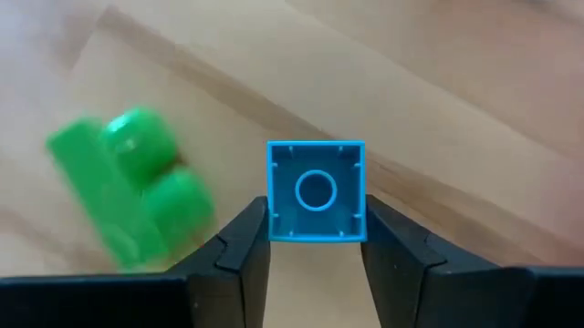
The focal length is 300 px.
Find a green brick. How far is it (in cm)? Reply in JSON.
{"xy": [132, 186], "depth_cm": 11.7}
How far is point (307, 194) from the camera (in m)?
0.097
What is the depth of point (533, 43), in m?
0.133
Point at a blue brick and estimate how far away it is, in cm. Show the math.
Position in the image: (316, 190)
Endpoints: (316, 142), (317, 242)
Size in pixels = sqrt((317 - 316)^2 + (242 - 142)^2) = 100 px
Actual size ≈ 3.1 cm
Distance = focal length * actual size / size in pixels = 300 * 3.1 / 100 = 9.3 cm
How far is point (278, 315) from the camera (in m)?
0.140
